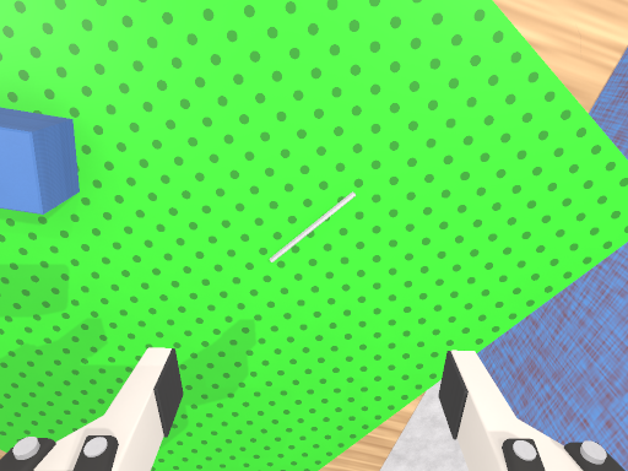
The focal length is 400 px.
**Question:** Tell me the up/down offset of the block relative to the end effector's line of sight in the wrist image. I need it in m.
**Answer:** 0.041 meters up

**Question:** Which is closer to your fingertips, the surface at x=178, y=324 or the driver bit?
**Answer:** the driver bit

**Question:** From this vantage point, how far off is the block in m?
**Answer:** approx. 0.184 meters

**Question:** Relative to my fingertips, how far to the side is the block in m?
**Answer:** 0.126 meters left

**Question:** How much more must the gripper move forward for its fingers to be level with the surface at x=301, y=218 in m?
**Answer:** approx. 0.120 meters

